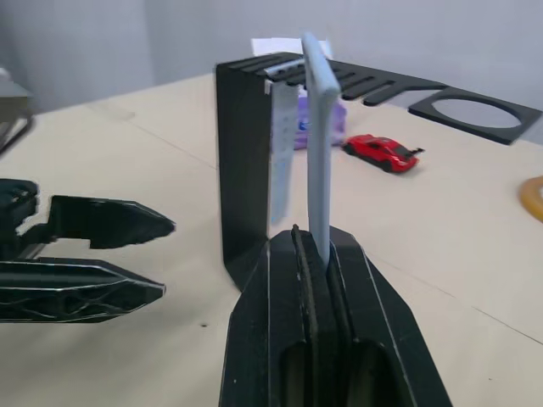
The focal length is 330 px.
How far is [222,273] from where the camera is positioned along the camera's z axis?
274 mm

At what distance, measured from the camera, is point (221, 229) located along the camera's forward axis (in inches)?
9.87

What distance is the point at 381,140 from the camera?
1.444 ft

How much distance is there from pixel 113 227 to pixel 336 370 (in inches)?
7.28

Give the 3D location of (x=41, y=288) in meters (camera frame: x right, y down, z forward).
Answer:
(-0.087, 0.033, 0.125)

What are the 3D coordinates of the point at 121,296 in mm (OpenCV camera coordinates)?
(-62, 40, 139)

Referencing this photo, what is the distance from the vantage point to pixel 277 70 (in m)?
0.17

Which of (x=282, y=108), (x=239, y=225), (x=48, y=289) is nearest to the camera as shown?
(x=48, y=289)

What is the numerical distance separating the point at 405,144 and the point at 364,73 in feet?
1.20

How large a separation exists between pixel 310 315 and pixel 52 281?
11.5cm

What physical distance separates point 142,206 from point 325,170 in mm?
173

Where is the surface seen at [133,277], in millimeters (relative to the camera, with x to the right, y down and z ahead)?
(-58, 33, 141)

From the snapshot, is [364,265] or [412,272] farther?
[412,272]

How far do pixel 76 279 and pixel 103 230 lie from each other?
0.08 meters

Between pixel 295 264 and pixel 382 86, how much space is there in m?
0.10

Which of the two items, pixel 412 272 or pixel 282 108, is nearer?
pixel 282 108

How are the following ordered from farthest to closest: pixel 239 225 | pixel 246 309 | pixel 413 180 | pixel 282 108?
pixel 413 180 > pixel 239 225 > pixel 282 108 > pixel 246 309

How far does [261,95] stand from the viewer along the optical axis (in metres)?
0.17

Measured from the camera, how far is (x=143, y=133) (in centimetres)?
50.0

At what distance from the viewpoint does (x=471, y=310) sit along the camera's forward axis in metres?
0.25

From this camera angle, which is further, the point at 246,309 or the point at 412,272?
the point at 412,272

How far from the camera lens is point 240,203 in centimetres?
22.8

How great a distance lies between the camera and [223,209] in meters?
0.24
